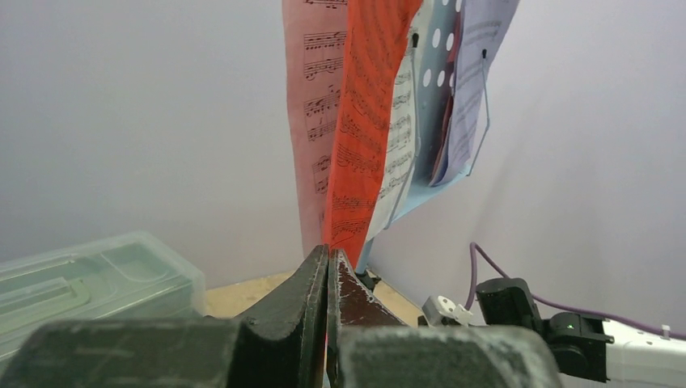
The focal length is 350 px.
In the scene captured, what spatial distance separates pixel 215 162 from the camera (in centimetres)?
74.9

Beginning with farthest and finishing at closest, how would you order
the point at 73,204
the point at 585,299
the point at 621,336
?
1. the point at 585,299
2. the point at 73,204
3. the point at 621,336

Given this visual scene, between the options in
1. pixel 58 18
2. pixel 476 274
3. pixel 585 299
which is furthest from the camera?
pixel 476 274

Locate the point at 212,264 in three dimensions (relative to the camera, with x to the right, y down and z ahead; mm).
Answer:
(-324, 166, 835)

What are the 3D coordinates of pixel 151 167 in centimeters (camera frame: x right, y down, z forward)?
(-37.8, -5.4, 66.9)

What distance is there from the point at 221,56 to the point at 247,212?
0.36 m

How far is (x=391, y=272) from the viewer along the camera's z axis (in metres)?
1.14

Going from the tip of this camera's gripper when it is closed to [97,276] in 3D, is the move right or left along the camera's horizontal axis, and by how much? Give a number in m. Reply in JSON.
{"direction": "left", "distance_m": 0.358}

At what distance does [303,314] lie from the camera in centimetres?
7.8

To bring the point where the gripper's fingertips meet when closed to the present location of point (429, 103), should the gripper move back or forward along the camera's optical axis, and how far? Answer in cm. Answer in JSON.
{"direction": "forward", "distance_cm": 27.8}

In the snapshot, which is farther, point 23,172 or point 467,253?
point 467,253

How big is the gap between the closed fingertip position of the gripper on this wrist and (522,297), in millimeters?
420

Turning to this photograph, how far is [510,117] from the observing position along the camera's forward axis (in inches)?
32.49

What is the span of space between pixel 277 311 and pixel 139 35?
67.0 cm

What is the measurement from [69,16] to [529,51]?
872 millimetres

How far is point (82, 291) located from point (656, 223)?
3.125 ft

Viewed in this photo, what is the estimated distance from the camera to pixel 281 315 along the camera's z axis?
76 mm

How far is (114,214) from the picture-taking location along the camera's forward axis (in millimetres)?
656

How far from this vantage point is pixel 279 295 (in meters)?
0.09

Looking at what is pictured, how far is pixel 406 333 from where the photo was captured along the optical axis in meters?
0.03

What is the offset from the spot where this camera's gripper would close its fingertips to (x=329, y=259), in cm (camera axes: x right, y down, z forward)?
(0.1, -0.2, -2.4)

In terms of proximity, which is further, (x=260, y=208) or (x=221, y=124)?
(x=260, y=208)

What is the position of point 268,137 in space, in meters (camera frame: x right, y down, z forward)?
(-0.184, -0.134, 0.809)

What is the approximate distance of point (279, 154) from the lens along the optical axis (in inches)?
33.34

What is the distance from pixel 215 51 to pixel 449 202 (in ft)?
2.23

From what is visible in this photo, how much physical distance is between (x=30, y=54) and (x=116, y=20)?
12.8cm

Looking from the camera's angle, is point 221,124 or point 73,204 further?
point 221,124
